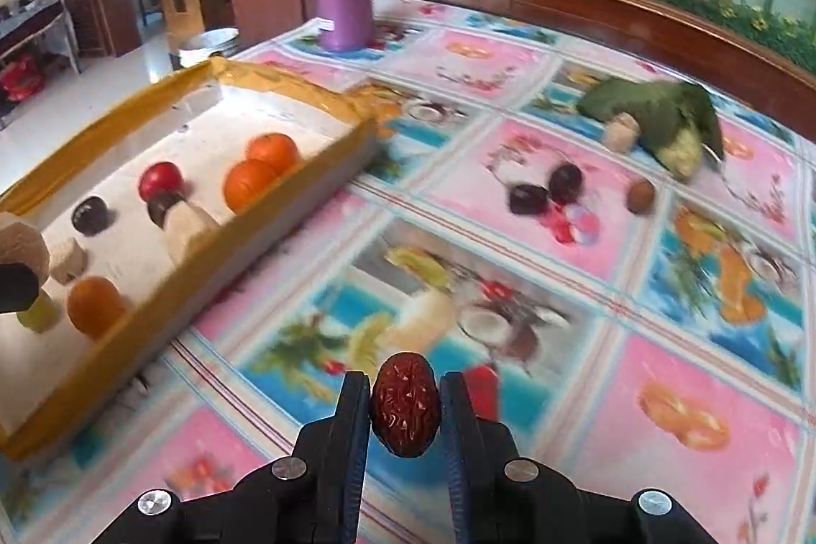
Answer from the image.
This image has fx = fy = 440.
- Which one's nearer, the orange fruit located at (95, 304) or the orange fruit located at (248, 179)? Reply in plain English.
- The orange fruit located at (95, 304) is closest.
